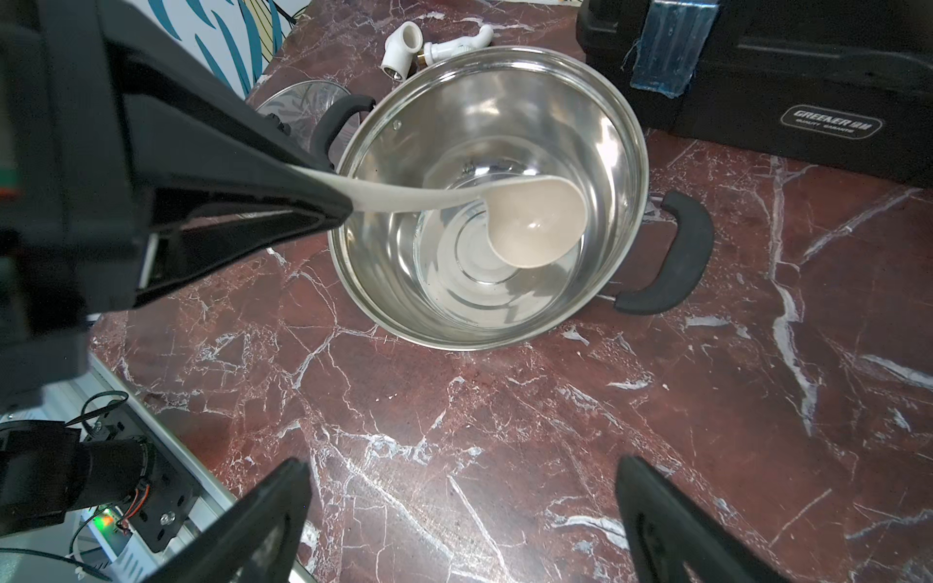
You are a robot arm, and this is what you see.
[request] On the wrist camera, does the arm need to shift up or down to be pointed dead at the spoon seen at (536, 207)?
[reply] up
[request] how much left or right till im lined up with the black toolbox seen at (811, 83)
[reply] right 0.26 m
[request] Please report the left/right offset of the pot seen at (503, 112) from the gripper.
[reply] right 0.04 m
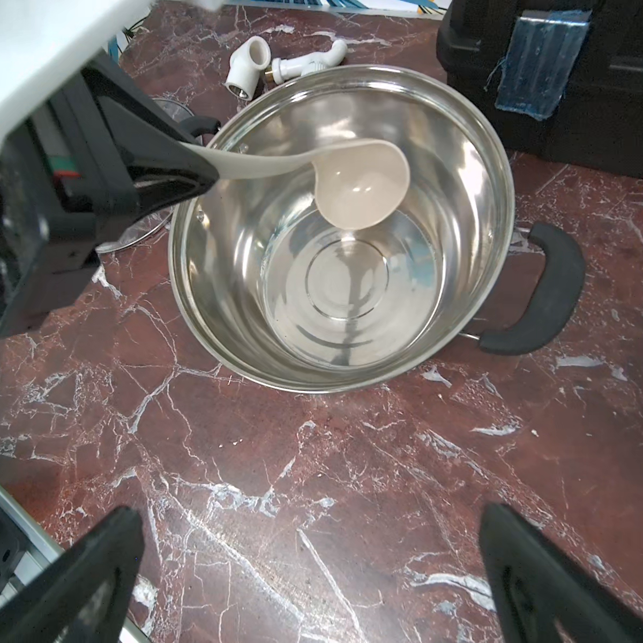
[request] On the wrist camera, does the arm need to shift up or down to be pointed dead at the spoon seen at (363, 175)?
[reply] up
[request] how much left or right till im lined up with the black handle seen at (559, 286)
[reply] right 0.14 m
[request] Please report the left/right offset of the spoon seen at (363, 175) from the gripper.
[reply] right 0.05 m
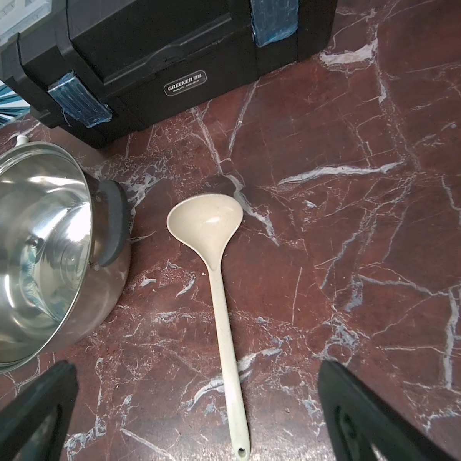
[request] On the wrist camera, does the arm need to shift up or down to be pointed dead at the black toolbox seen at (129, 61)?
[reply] up
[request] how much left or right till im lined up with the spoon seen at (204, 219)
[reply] right 0.01 m
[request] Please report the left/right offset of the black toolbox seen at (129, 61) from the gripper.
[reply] left 0.08 m
